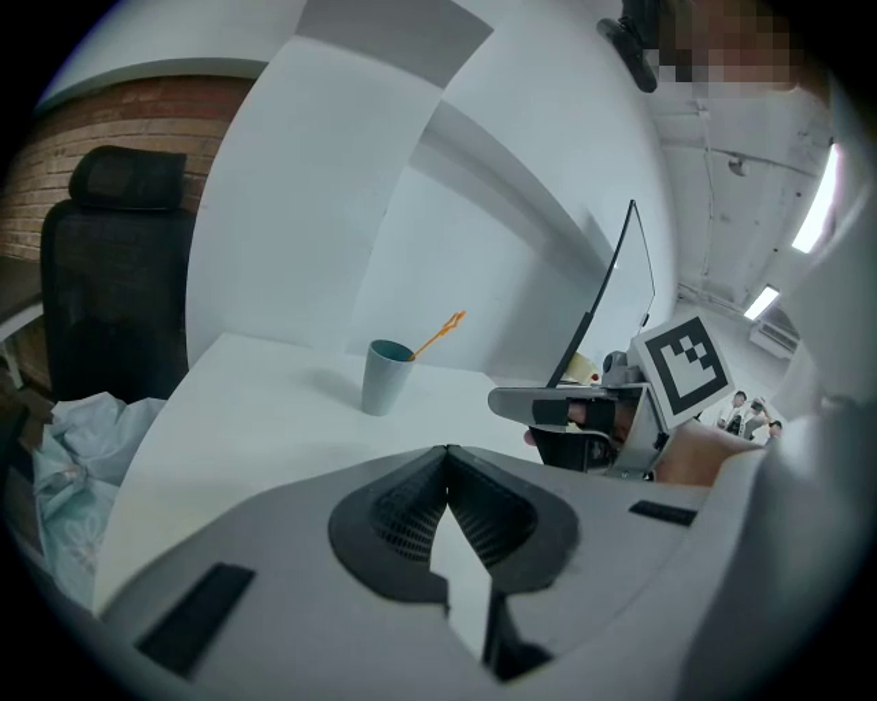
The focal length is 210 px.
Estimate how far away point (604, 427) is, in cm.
12.3
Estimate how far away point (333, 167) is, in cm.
31.0
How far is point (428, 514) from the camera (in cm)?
8.2
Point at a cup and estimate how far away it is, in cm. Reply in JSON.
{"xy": [388, 366], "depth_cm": 29.9}
